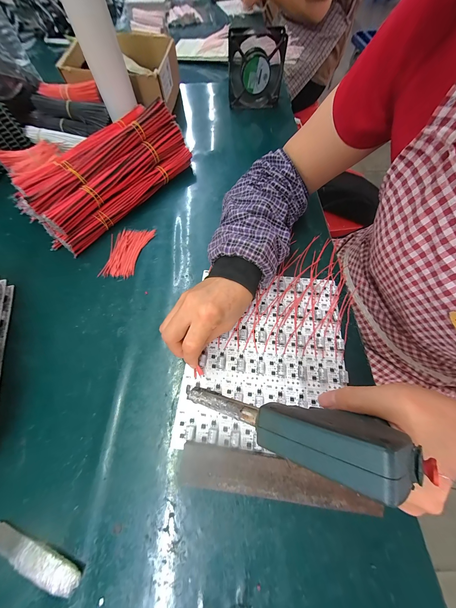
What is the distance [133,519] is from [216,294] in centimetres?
24.0

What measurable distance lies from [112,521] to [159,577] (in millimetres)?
64

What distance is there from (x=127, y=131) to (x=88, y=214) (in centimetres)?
16.0

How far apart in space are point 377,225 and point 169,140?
39.1 cm

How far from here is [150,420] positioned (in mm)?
248

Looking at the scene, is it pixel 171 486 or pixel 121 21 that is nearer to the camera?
pixel 171 486

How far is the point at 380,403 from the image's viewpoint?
156 millimetres

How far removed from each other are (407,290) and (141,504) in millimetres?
357

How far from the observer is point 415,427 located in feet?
0.471

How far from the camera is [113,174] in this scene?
35.1 centimetres

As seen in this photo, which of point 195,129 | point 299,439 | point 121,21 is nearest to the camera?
point 299,439

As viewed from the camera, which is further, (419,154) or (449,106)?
(419,154)

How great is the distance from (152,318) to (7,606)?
288mm

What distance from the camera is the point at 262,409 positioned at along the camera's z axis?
151 millimetres

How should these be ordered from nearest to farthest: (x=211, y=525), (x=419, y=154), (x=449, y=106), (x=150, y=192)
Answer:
(x=449, y=106) → (x=419, y=154) → (x=211, y=525) → (x=150, y=192)

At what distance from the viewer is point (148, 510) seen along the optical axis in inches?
8.42

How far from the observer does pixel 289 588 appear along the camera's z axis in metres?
0.188

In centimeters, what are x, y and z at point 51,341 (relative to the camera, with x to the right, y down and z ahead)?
(-24.2, 5.2, 29.0)

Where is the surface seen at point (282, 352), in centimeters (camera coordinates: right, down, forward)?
(7.2, 6.4, 27.9)

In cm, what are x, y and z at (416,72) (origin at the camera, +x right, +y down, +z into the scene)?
(15.0, -18.4, 16.8)

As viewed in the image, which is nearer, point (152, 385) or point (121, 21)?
point (152, 385)

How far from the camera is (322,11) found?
70.4 cm

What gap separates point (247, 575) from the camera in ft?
0.633
